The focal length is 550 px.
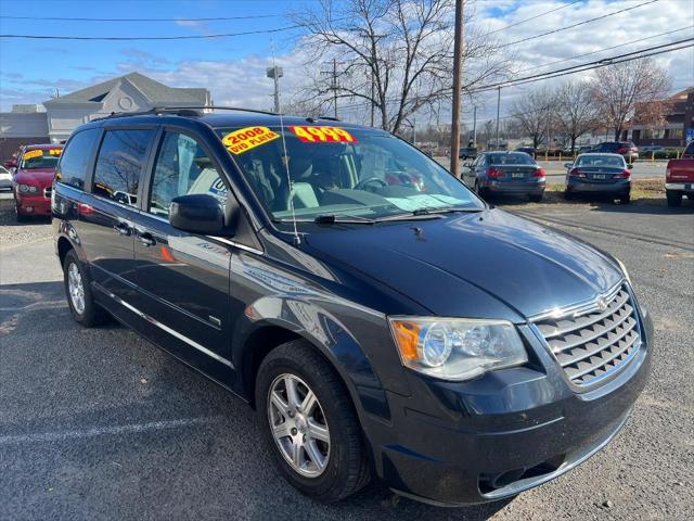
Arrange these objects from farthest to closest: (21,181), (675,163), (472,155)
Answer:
(472,155) > (675,163) > (21,181)

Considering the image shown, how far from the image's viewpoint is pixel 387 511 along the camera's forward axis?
2.56 metres

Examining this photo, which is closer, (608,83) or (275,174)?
(275,174)

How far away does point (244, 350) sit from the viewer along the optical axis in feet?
9.39

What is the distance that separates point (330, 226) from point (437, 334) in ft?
3.23

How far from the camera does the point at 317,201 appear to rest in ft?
10.4

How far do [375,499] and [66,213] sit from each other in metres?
4.07

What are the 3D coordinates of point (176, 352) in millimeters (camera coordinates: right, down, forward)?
(-1107, 594, 3537)

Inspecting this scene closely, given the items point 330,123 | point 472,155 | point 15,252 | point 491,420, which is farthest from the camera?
point 472,155

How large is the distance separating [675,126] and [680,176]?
72.9 metres

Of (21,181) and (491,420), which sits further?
(21,181)

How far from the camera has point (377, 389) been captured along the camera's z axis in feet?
7.14

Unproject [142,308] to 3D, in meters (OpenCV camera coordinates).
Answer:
(-1.44, 0.34, 3.84)

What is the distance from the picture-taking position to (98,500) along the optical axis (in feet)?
8.77

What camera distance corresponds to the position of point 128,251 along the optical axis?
155 inches

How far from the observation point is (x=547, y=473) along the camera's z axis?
88.3 inches

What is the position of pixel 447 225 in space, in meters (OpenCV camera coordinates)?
(0.57, -0.20, 3.08)

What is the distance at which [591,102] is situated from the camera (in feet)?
221

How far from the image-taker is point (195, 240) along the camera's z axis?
3164 mm

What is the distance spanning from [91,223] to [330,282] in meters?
3.04

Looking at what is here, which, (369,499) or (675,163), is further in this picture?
(675,163)

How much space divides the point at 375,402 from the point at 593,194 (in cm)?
1568

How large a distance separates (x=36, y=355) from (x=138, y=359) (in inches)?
35.6
